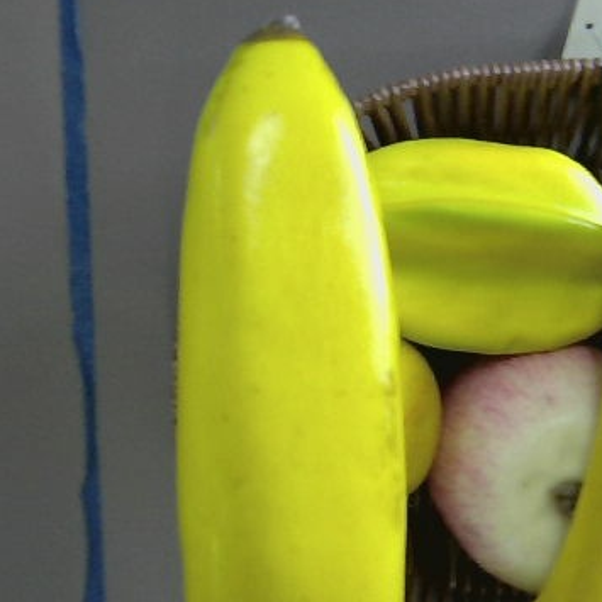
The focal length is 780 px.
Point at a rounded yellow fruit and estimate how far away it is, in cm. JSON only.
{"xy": [421, 394], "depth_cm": 24.2}
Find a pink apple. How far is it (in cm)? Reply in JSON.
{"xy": [518, 414], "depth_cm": 23.3}
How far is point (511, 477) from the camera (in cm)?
23.1
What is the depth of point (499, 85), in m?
0.260
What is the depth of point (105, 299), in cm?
32.7
